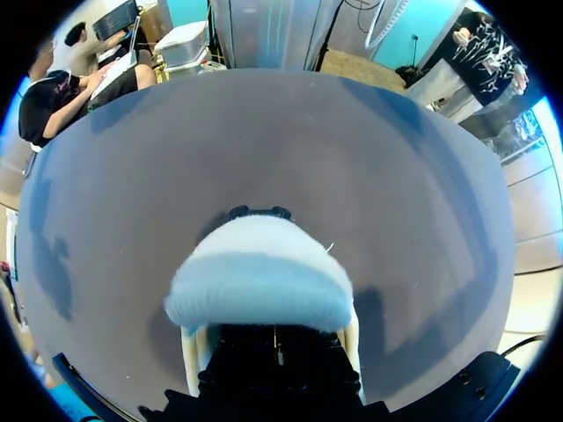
Question: I'd like the distance from the camera to the point at (405,330).
Answer: ~13.9 cm

Question: Estimate, in the real 3D scene, the distance from the point at (299,64) to the point at (195,242).
Answer: ~60.1 cm

Question: Estimate the real-world distance between the point at (220,185) and the point at (405,330).
Answer: ~24.4 cm

Question: Find the distance between the point at (328,122) and the camera.
Answer: ~18.1 cm

Question: Compare the depth of the point at (167,263) and the point at (299,64); which is closer to the camera?
Answer: The point at (167,263)

Question: Estimate depth: the point at (358,294).
Answer: ~14.5 cm

Question: Range to the point at (220,185)?
Answer: ~15.6 cm

